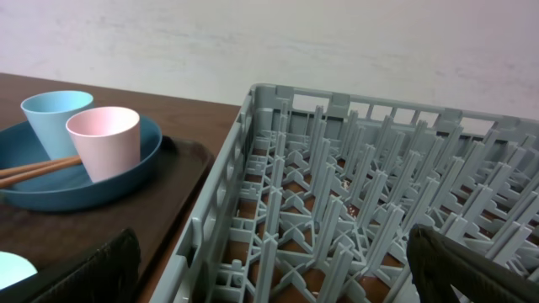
Tell me the sideways offset of the plate located at <62, 190> relative to the end effector.
[1] right 0.202 m [2] left 0.202 m
[2] left 0.202 m
Tell me how much farther the gripper must advance to line up with the plate located at <62, 190>.
[1] 0.153 m [2] 0.646 m [3] 0.314 m
[1] 0.153 m
